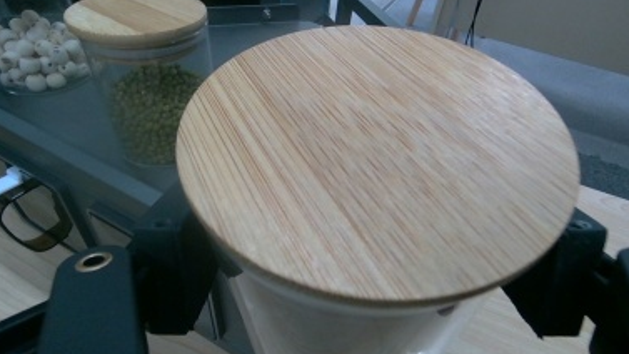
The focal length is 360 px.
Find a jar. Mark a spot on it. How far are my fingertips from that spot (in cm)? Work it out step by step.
Where the fingertips would meet: at (346, 180), depth ≈ 11.2 cm
Jar: at (366, 291), depth ≈ 3.9 cm
Forward = object depth − fingertip depth = 3.9 − 11.2 = -7.3 cm
Right of the fingertips ≈ -0.4 cm
Down from the fingertips ≈ 0.8 cm
Distance = √(forward² + right² + down²) = √((-7.3)² + (-0.4)² + 0.8²) = 7.4 cm
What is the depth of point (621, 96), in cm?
193.0
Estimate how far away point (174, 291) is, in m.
0.07
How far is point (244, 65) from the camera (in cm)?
6.5
